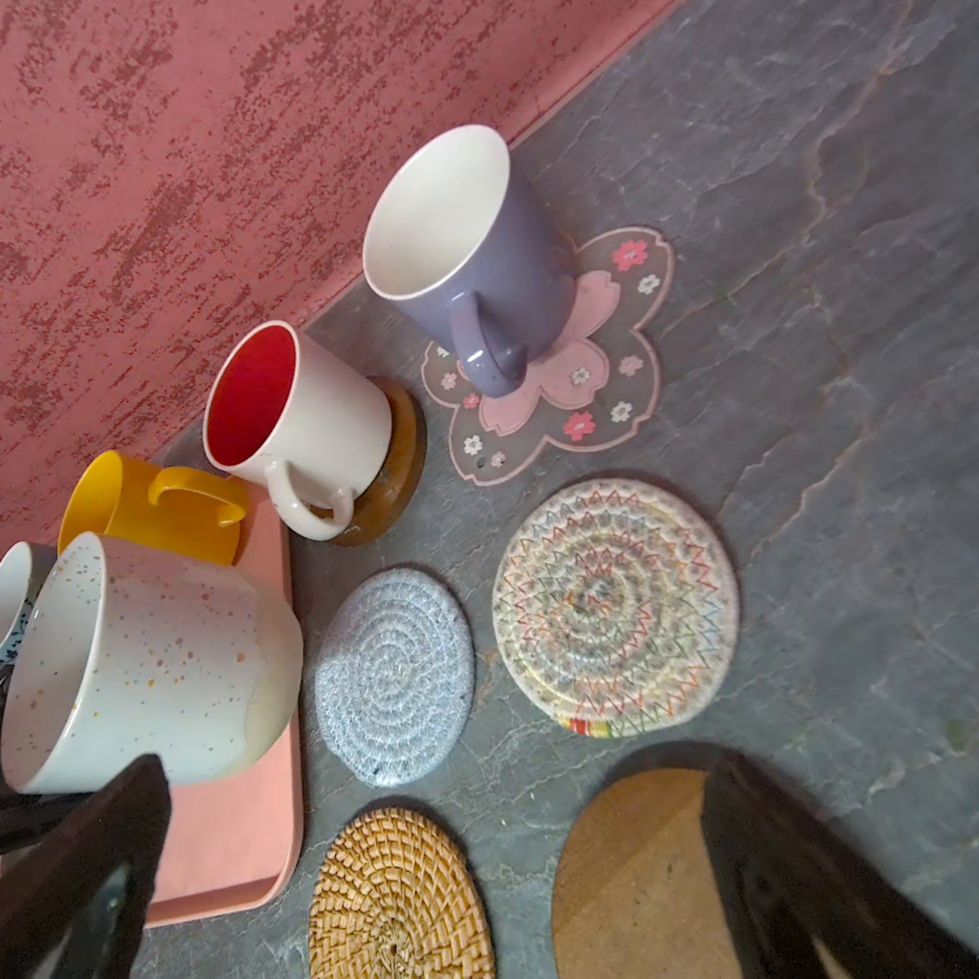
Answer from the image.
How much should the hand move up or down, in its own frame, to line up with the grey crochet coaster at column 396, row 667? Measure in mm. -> Move the gripper 133 millimetres down.
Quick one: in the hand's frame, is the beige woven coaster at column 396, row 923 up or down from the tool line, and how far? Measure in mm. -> Move the gripper 200 millimetres down.
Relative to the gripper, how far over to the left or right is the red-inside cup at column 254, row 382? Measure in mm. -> Best guess: 102 millimetres left.
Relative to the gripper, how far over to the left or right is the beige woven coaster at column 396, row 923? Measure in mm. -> Best guess: 12 millimetres left.
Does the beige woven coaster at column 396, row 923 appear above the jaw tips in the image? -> No.
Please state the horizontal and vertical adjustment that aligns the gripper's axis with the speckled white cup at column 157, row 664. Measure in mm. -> Move 94 millimetres left and 58 millimetres down.
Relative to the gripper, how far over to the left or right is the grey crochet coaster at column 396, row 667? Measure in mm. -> Best guess: 13 millimetres left.
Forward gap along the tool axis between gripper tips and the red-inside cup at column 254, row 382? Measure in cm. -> Around 26.7 centimetres to go.
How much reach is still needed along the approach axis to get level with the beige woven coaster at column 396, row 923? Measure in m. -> Around 0.078 metres forward.
